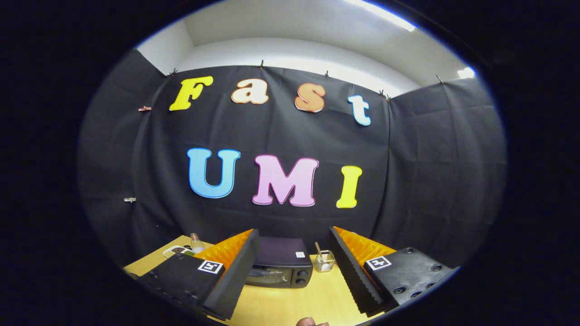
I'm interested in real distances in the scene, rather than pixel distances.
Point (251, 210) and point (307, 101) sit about 36.1 inches from each other.
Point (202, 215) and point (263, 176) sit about 19.7 inches from each other.
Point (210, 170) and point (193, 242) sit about 19.8 inches from each other.
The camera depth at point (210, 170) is 31.4 inches.
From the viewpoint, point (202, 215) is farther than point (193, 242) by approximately 12.6 inches.
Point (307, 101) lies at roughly 37.9 inches from the camera.
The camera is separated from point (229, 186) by 32.1 inches.
